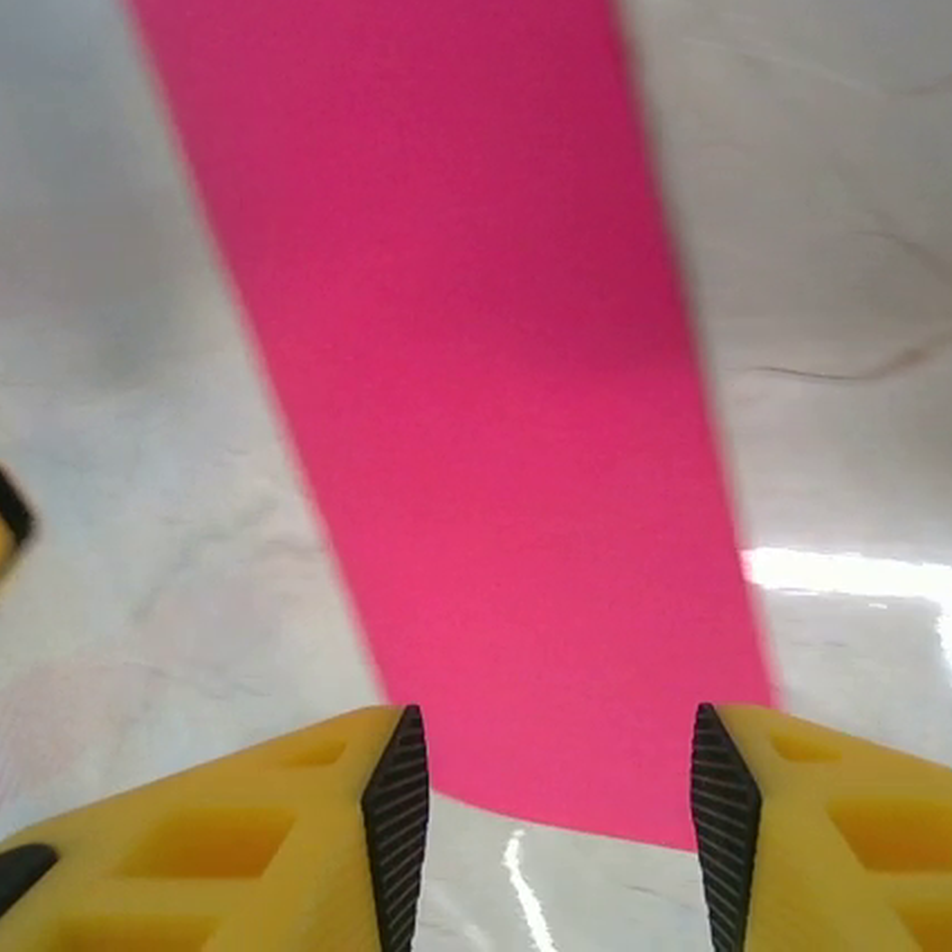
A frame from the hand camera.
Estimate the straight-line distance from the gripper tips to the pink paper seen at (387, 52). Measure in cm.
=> Roughly 10.6 centimeters.
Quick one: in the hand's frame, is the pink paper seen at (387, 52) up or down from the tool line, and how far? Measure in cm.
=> Up by 6.3 centimeters.
